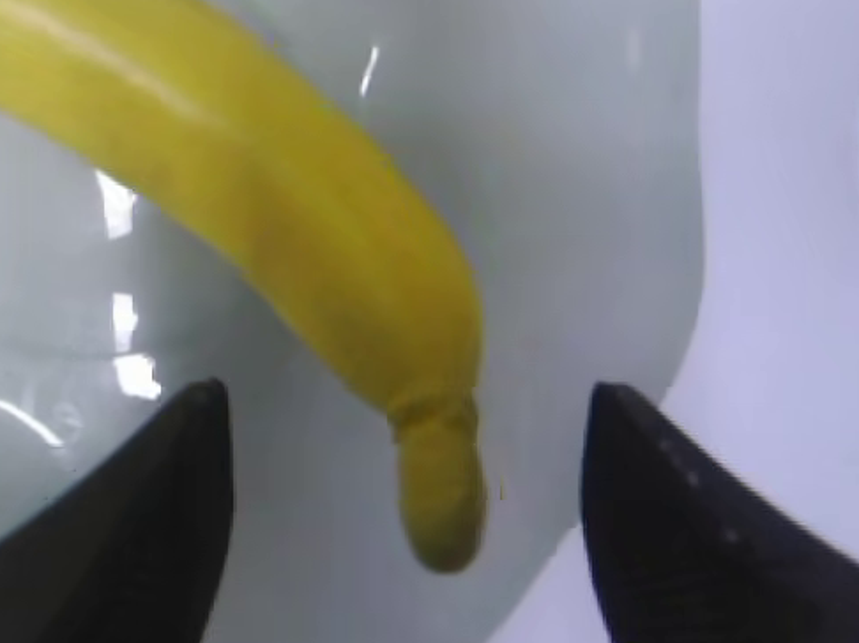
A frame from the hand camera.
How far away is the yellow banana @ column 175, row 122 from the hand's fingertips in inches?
2.7

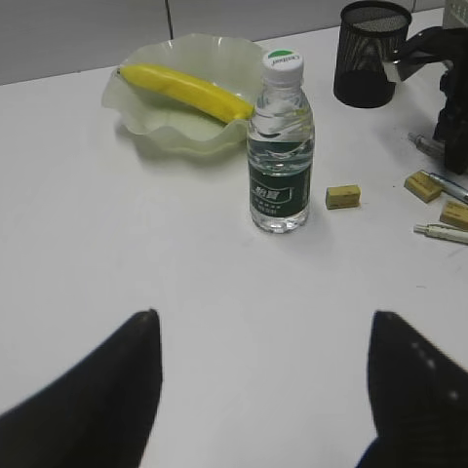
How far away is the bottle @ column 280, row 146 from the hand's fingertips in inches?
11.3

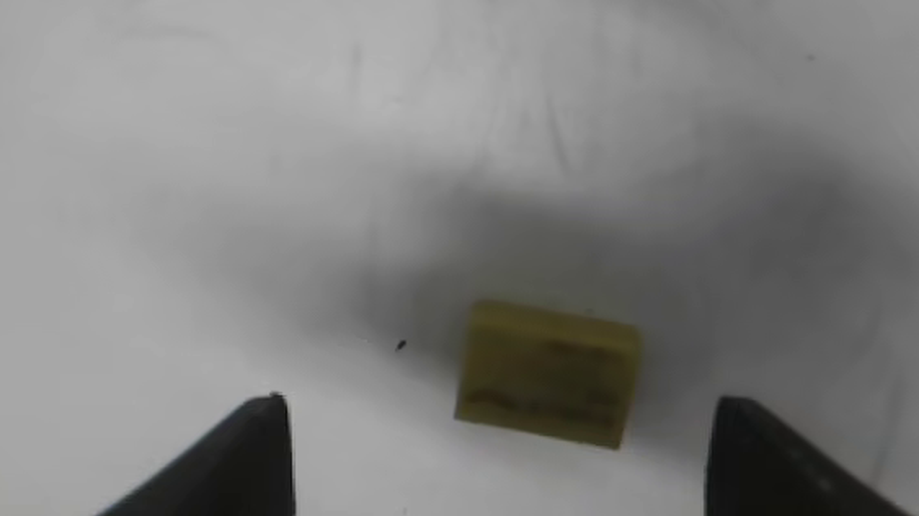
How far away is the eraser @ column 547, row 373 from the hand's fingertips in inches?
1.2

